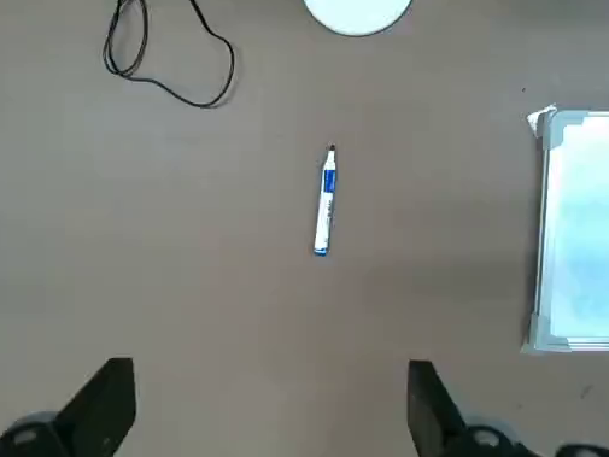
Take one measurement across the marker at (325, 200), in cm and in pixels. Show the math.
True size: about 13.4 cm
Endpoints: (320, 254), (332, 147)
Apparent size = sqrt((332 - 320)^2 + (254 - 147)^2) = 108 px
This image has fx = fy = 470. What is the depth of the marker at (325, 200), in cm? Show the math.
Distance from the camera = focal length * true size / apparent size = 470 * 13.4 / 108 = 58.3 cm
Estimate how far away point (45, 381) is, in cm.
63.0
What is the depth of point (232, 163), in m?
0.589
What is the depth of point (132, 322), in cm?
61.6
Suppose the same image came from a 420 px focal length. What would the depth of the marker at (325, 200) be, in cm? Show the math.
Distance from the camera = focal length * true size / apparent size = 420 * 13.4 / 108 = 52.1 cm
